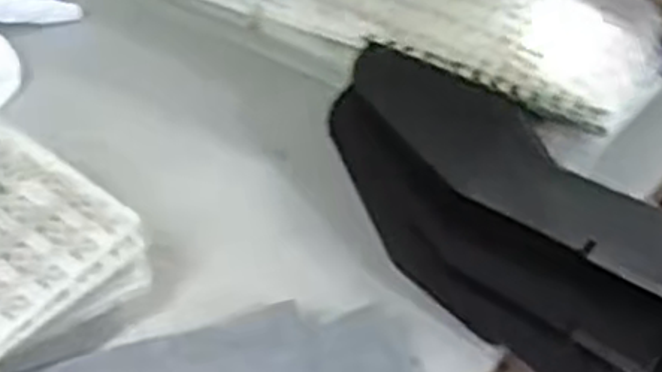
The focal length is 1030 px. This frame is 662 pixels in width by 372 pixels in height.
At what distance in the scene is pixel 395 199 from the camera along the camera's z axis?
15.91 inches

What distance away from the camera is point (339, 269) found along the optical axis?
40.0 cm

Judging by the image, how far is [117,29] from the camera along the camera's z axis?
1.657ft

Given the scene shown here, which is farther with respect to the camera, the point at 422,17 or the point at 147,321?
the point at 422,17

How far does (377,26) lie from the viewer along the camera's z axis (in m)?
0.439

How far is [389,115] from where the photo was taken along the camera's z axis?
1.352 ft

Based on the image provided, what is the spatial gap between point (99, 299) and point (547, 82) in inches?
7.64

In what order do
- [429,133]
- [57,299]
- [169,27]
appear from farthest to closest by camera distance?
[169,27], [429,133], [57,299]

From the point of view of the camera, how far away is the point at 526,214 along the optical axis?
0.383 metres

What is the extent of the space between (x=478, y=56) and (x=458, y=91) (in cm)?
1.9

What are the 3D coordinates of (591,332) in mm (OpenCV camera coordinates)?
(91, 51, 373)

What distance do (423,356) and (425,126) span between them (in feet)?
0.294

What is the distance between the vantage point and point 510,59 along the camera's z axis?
42.7cm

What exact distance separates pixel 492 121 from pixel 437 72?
32 mm

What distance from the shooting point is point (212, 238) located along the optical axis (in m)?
0.416

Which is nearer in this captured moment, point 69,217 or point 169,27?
point 69,217

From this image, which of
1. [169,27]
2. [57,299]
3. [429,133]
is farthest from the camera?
[169,27]

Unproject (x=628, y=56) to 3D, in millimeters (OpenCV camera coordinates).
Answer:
(123, -54, 433)

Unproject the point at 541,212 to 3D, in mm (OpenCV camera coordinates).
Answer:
(76, 9, 382)

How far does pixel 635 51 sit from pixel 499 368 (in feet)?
0.493

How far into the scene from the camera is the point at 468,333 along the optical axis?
1.250ft

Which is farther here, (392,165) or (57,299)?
(392,165)
